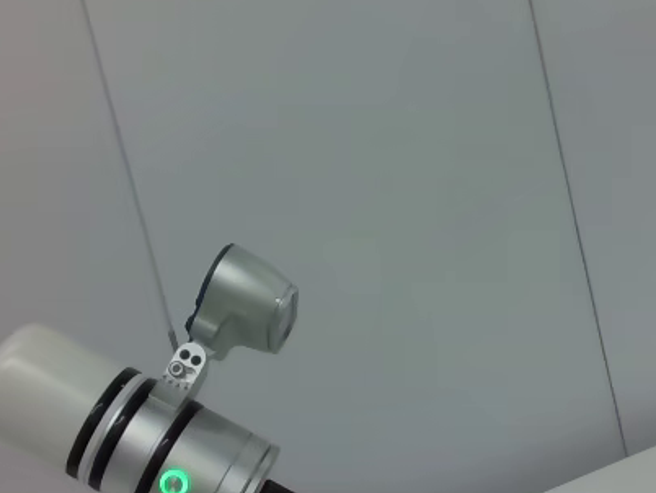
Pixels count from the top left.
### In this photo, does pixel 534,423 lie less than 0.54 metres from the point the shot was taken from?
No.

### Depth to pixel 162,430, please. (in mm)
497 millimetres.

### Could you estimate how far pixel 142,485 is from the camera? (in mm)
493 millimetres.

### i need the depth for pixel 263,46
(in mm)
818 millimetres.

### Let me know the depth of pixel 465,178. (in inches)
34.8 inches.

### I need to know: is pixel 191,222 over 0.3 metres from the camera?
Yes.

